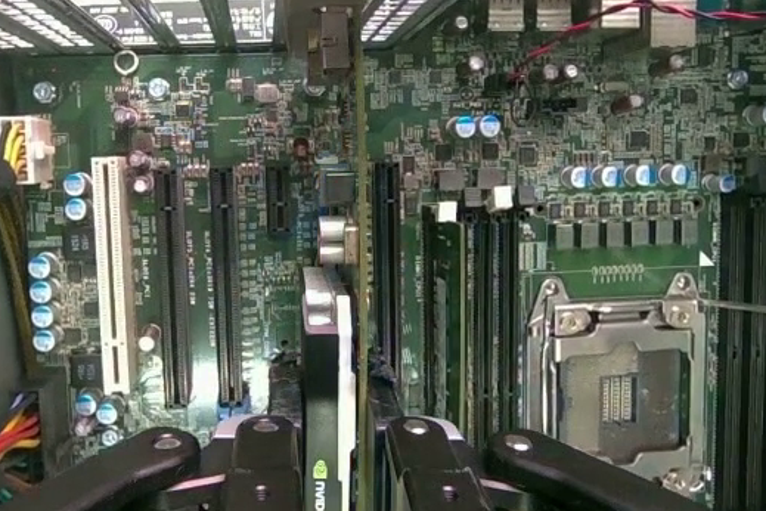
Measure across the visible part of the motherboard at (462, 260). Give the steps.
Actual size: about 27.2 cm
Edges: (33, 256), (720, 264)
Size in the image = sqrt((720 - 33)^2 + (264 - 256)^2) = 687 px
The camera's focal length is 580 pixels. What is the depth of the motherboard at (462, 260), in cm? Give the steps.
Distance = focal length * actual size / size in the image = 580 * 27.2 / 687 = 23.0 cm
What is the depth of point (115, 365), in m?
0.21
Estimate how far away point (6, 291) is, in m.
0.21
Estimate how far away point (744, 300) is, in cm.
23.4
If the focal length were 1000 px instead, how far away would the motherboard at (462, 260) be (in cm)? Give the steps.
Distance = focal length * actual size / size in the image = 1000 * 27.2 / 687 = 39.6 cm
